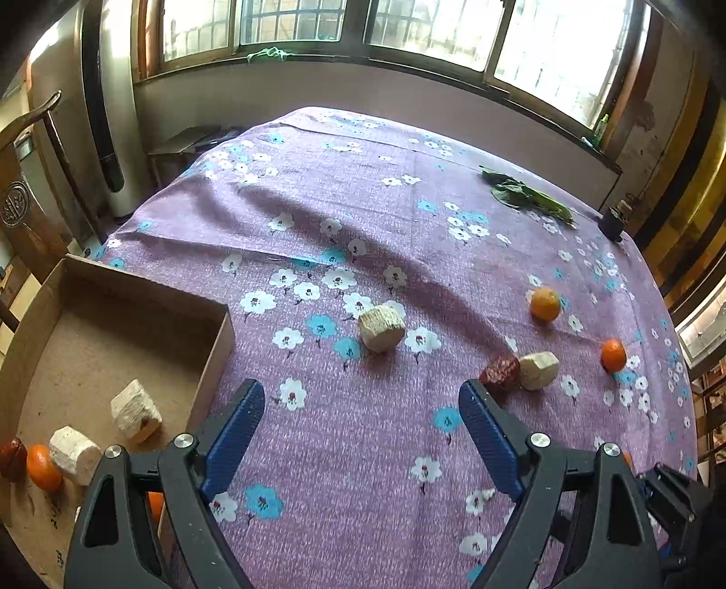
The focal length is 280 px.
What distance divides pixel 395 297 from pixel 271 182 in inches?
8.43

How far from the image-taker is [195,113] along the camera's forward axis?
1.070 metres

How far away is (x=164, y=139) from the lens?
1179 mm

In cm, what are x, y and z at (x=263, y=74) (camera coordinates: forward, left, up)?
(90.7, 45.9, 107.8)

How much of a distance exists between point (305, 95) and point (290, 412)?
4.348ft

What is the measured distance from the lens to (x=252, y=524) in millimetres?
116

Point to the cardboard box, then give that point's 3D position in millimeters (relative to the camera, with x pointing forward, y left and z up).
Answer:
(218,358), at (153, 88, -33)

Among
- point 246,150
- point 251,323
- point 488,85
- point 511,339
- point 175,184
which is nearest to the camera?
point 251,323

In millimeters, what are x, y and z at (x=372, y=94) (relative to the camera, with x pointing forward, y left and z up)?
(932, -44, 894)

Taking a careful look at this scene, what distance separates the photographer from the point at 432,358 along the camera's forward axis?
200 millimetres

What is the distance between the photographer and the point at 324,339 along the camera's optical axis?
0.199 meters

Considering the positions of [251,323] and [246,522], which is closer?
[246,522]

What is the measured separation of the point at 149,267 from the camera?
21.0 cm

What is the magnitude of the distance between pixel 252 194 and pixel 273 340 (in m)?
0.187

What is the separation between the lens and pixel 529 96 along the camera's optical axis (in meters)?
0.799

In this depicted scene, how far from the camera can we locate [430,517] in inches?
5.18

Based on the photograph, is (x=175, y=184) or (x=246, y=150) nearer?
(x=175, y=184)

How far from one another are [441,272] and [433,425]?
0.145 metres
